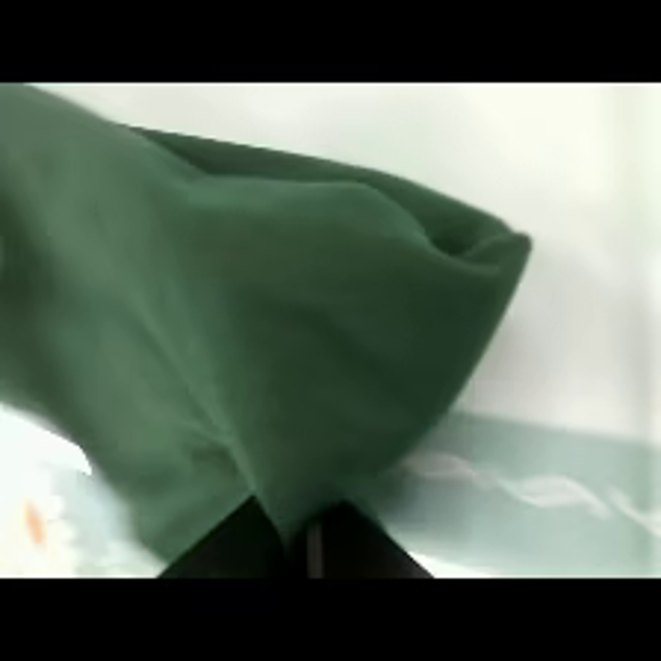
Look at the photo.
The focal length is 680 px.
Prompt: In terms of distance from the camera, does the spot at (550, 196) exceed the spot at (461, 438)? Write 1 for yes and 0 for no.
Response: 0

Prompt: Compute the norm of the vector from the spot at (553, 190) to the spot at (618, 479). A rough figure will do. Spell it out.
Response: seventy-four millimetres

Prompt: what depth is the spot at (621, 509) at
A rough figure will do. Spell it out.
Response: one hundred seventy-four millimetres

